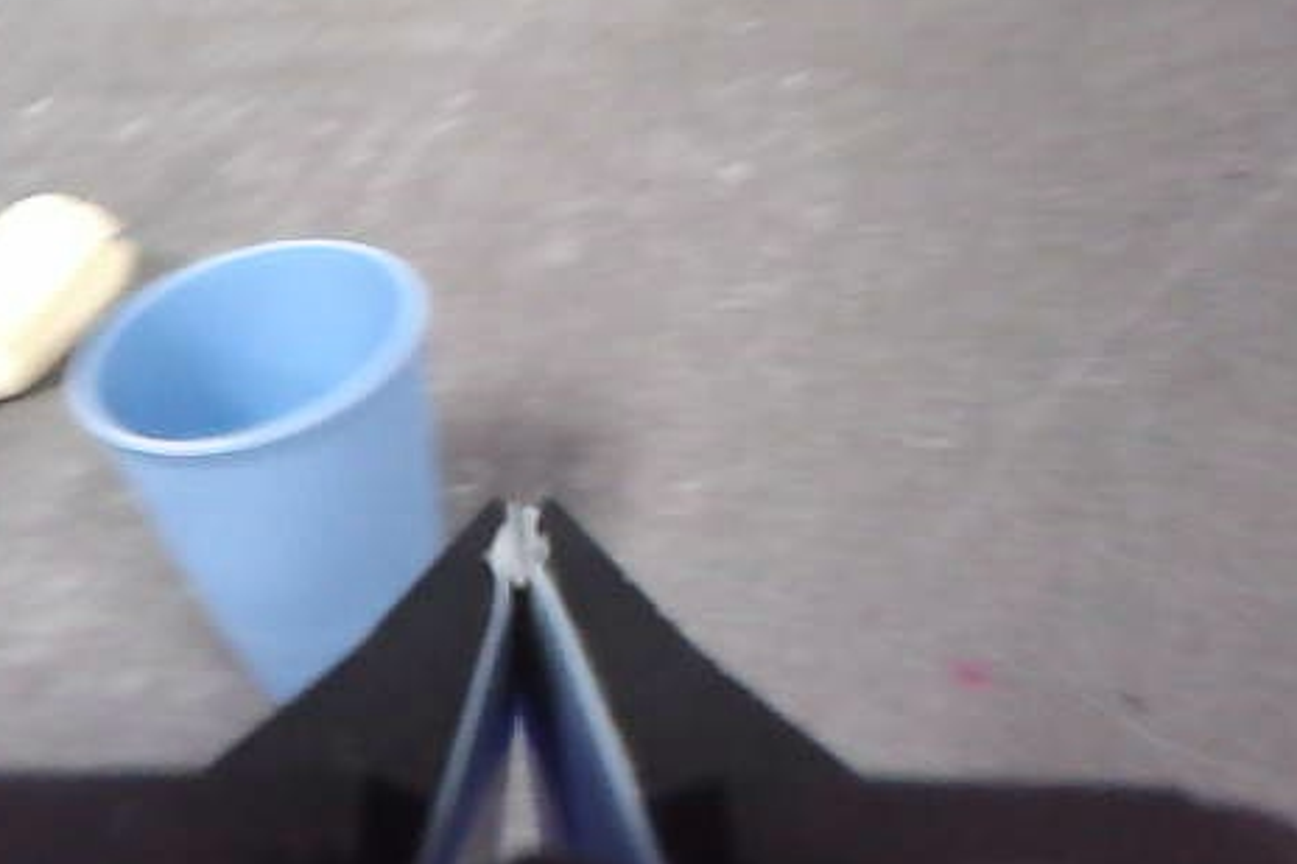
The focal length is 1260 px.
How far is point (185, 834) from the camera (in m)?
0.055
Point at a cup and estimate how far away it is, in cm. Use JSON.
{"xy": [250, 390], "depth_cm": 34.6}
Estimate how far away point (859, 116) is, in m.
0.550
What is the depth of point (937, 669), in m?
0.315
